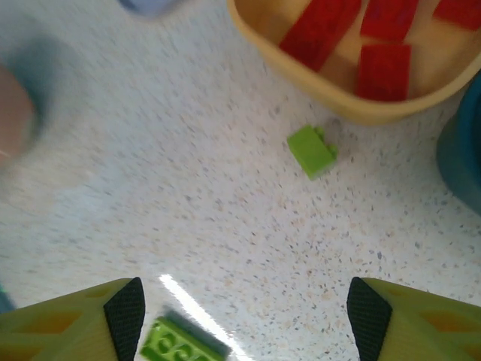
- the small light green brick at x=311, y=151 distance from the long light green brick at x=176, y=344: 18.1 cm.
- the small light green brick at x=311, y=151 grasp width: 2.3 cm.
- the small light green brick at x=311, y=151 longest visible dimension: 3.3 cm.
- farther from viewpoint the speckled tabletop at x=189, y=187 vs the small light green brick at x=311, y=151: The speckled tabletop.
